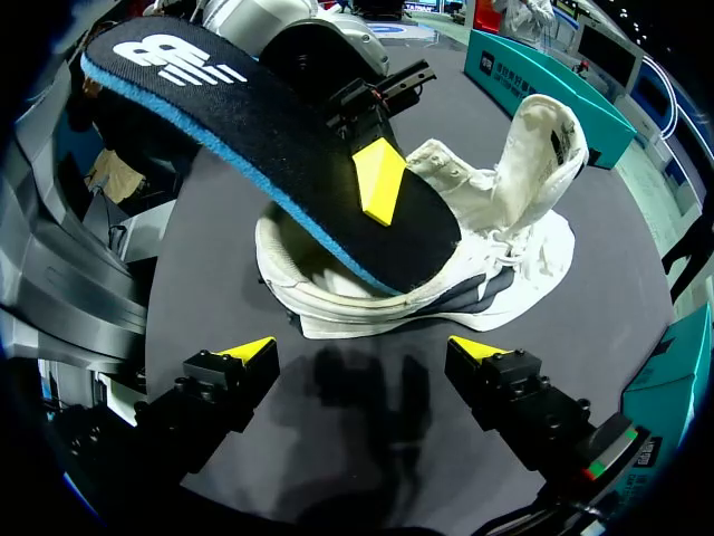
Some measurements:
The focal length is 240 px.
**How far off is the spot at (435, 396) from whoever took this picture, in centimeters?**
Roughly 16.7cm

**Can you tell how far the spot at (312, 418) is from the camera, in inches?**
Roughly 6.4in

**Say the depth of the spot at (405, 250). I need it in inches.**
Roughly 4.9in

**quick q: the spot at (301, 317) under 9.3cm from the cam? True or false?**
False

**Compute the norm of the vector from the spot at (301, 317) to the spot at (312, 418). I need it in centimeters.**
Roughly 9.0cm

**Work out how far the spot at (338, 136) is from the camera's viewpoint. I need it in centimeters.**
Roughly 11.5cm

